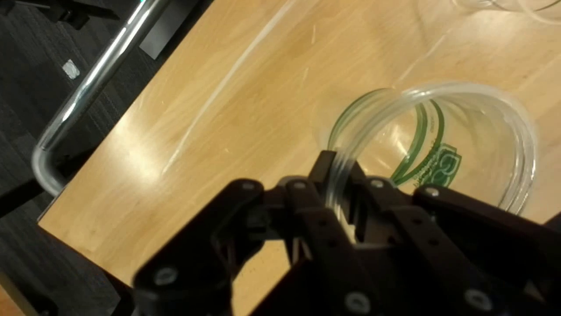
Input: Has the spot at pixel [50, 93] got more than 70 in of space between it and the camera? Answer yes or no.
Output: no
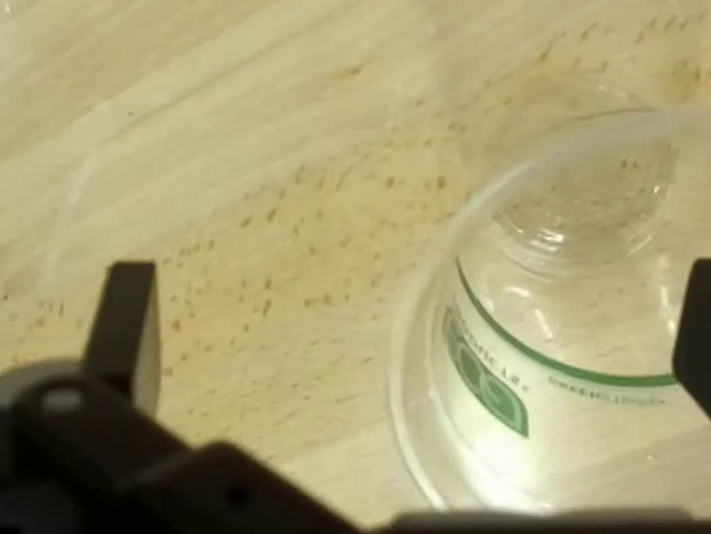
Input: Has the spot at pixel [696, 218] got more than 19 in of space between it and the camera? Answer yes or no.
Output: no
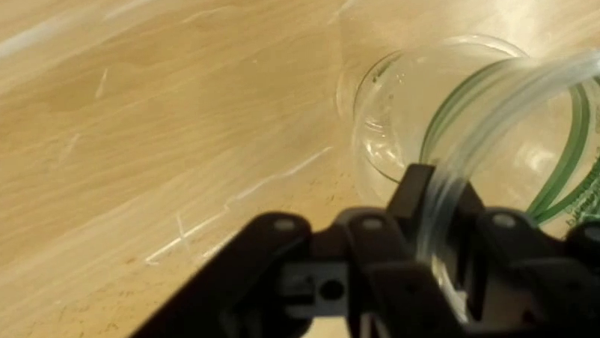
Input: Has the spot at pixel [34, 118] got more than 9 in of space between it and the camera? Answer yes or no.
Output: yes
